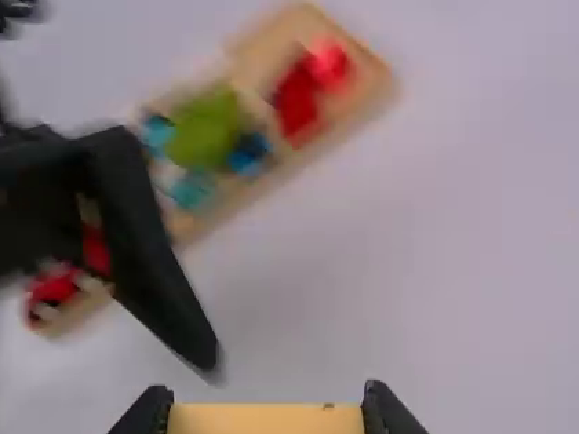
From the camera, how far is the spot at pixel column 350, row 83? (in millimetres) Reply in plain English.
The distance between the lens and the spot at pixel column 350, row 83 is 446 millimetres.

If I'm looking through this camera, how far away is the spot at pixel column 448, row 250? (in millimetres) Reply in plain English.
The camera is separated from the spot at pixel column 448, row 250 by 301 millimetres.

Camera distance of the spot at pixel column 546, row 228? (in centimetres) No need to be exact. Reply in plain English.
The spot at pixel column 546, row 228 has a depth from the camera of 28 centimetres.

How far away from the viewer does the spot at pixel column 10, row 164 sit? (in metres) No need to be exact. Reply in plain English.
From where the picture was taken, the spot at pixel column 10, row 164 is about 0.16 metres away.

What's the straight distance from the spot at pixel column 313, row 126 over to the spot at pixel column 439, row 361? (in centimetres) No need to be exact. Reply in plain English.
The direct distance between the spot at pixel column 313, row 126 and the spot at pixel column 439, row 361 works out to 21 centimetres.

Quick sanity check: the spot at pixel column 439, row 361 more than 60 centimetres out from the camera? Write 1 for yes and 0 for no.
0

